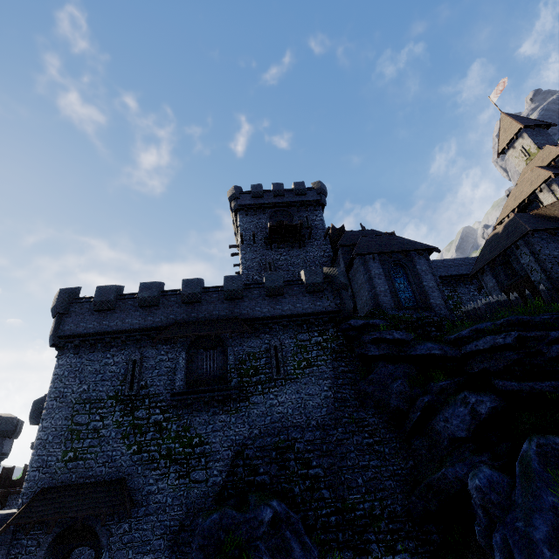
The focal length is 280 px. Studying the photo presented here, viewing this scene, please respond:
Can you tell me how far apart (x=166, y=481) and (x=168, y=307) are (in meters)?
10.4

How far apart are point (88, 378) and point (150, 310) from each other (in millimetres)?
5514

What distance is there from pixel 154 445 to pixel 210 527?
18.4ft

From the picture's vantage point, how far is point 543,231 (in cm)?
2055

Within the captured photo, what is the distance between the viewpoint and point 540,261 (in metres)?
20.1

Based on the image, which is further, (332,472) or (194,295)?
(194,295)

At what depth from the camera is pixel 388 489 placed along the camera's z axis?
14.9 meters

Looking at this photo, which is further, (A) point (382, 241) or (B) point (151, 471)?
(A) point (382, 241)

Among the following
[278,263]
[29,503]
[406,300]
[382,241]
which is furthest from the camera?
[278,263]

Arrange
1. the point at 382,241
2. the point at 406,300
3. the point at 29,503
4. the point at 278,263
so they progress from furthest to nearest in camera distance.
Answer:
the point at 278,263, the point at 382,241, the point at 406,300, the point at 29,503

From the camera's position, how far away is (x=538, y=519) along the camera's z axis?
8820 millimetres

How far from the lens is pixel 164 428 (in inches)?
657

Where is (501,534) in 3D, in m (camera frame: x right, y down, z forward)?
(7.45, 8.56, 9.37)

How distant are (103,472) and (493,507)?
727 inches

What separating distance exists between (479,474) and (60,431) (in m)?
21.4

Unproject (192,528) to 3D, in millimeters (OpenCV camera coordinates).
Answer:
(-4390, 12595, 14117)

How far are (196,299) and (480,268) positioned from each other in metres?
24.5

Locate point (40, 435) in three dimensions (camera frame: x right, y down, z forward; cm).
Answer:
(-1397, 912, 1634)

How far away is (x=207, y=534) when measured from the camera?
41.6 ft

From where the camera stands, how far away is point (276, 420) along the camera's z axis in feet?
56.0

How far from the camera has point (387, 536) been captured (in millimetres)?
13750

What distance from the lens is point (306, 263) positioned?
29.1 meters

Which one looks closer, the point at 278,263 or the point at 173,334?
the point at 173,334
